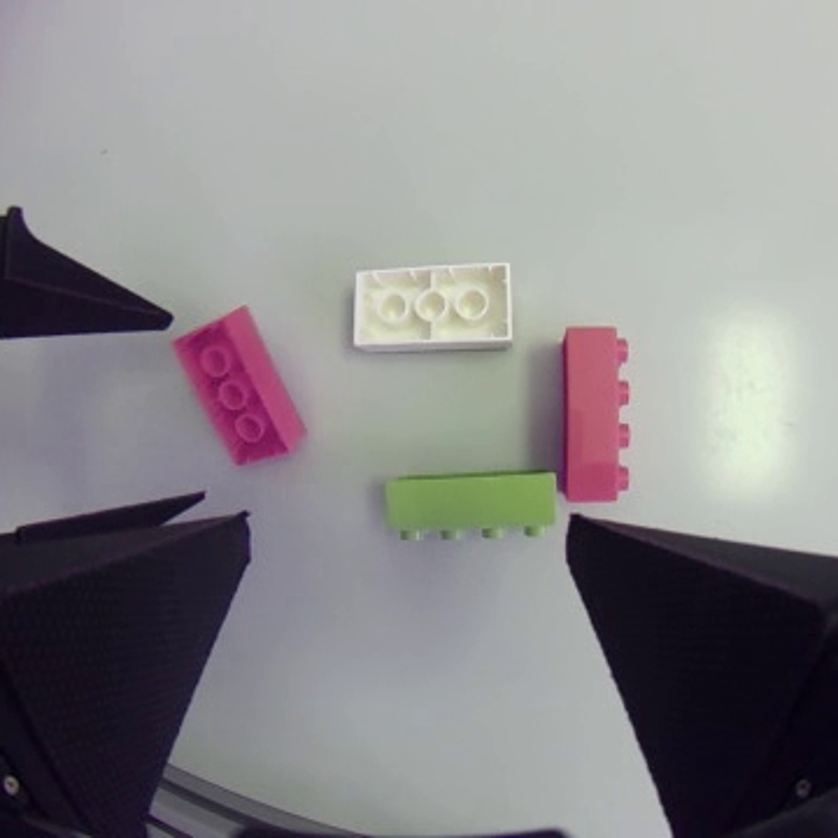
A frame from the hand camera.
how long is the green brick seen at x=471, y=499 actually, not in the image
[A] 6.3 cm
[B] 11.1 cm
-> [A] 6.3 cm
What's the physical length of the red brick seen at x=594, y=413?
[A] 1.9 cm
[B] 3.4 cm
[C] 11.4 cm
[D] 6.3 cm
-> [D] 6.3 cm
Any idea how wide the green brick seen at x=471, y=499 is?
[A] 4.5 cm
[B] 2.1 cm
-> [B] 2.1 cm
